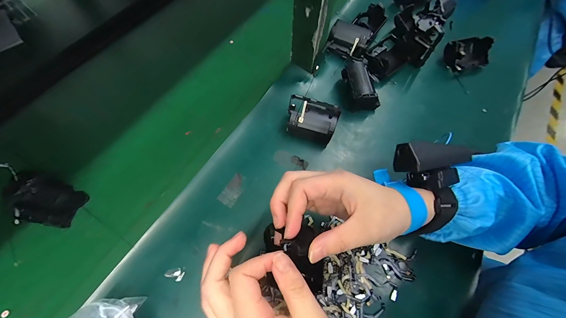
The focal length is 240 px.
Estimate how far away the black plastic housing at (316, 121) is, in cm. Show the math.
Edge pixels: (287, 108), (337, 123)
True size ~ 7.2 cm
Size in the image = sqrt((337 - 287)**2 + (123 - 108)**2) = 52 px
Distance from the camera = focal length * true size / size in the image = 240 * 7.2 / 52 = 33.2 cm
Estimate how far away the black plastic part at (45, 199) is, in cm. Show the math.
Edge pixels: (2, 189), (76, 213)
True size ~ 8.9 cm
Size in the image = sqrt((76 - 2)**2 + (213 - 189)**2) = 78 px
Distance from the camera = focal length * true size / size in the image = 240 * 8.9 / 78 = 27.4 cm
